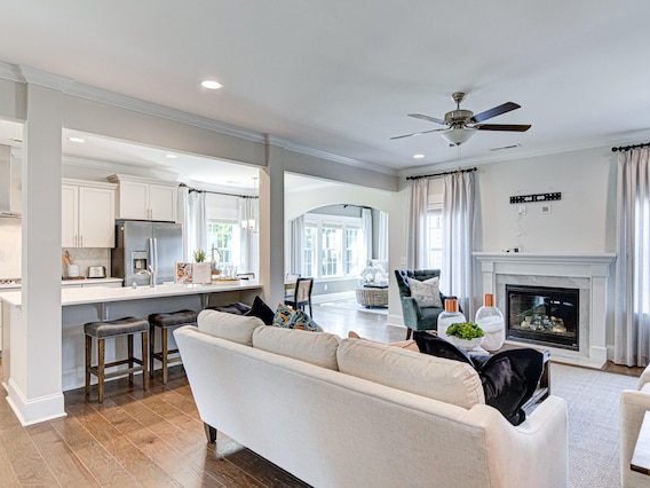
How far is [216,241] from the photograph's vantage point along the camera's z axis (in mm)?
8475

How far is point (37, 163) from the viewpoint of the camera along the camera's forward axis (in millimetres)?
3131

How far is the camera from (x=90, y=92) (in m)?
3.43

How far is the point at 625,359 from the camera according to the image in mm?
4740

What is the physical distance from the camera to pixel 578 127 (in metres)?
4.54

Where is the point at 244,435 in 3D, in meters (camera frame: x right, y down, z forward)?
(-0.48, 1.13, 2.39)

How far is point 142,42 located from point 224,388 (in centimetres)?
228

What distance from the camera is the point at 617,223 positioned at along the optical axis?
189 inches

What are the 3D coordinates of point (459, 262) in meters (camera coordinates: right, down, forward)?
(2.05, 0.29, 6.17)

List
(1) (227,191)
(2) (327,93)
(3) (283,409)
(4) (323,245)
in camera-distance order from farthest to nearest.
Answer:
(4) (323,245)
(1) (227,191)
(2) (327,93)
(3) (283,409)

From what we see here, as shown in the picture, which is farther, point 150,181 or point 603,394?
point 150,181

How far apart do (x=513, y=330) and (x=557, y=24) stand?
168 inches

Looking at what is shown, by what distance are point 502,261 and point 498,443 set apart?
478cm

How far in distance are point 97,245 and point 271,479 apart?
5048 mm

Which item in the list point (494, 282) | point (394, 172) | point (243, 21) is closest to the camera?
point (243, 21)

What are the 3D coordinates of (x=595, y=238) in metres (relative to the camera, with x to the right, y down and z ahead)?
(3.41, -0.06, 5.11)

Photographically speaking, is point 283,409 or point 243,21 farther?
point 243,21

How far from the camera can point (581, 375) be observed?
4.43 meters

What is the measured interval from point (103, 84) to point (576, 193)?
5.47m

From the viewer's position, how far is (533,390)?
170 cm

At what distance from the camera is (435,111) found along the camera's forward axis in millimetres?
4048

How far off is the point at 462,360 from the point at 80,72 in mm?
3363
